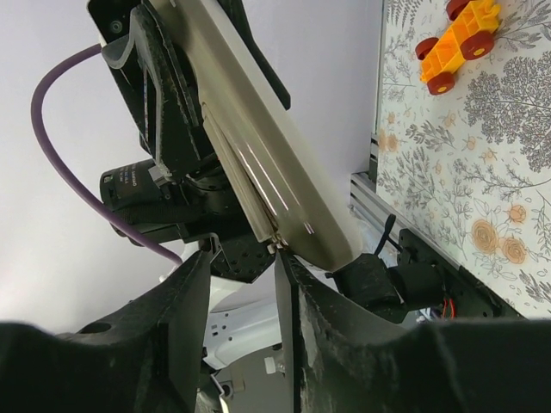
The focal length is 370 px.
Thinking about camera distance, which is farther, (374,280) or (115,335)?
(374,280)

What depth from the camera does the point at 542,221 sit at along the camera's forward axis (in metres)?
0.360

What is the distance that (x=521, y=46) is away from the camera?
1.164 feet

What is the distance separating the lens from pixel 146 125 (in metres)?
0.182

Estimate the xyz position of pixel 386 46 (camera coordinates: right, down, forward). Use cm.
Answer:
(16.5, -24.1, 57.7)

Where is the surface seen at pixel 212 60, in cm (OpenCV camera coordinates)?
(-2.2, -5.0, 12.6)

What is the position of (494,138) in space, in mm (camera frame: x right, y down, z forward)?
(223, -70, 399)

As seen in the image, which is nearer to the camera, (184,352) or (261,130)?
(184,352)

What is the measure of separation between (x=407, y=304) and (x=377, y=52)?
444 mm

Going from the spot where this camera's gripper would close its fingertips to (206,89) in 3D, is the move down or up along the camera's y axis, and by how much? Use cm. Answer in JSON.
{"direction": "up", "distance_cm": 6.3}

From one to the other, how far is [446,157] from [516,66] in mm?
138

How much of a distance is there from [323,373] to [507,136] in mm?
407

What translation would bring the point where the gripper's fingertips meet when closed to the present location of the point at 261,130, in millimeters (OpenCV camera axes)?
(9, -45, -25)

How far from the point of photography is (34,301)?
0.744 m

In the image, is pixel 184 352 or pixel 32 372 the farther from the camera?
pixel 184 352

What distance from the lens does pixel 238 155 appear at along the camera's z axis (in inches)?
5.42

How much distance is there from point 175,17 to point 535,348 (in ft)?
0.457

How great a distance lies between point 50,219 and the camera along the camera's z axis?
2.224 ft

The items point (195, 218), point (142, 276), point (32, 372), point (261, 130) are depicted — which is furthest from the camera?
point (142, 276)

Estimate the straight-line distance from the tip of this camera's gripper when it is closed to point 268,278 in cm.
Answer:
69.6

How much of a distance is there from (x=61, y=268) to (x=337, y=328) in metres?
0.802

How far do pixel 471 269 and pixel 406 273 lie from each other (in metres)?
0.075

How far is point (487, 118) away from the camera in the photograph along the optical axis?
40.5 cm

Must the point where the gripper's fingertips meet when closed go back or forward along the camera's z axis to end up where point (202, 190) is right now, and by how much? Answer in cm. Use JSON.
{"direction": "forward", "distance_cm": 12.3}

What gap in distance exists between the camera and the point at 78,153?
63.7 centimetres

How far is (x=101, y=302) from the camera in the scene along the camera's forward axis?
2.563 ft

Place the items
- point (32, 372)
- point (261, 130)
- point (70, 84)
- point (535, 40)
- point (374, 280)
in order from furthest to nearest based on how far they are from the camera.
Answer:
point (70, 84), point (374, 280), point (535, 40), point (261, 130), point (32, 372)
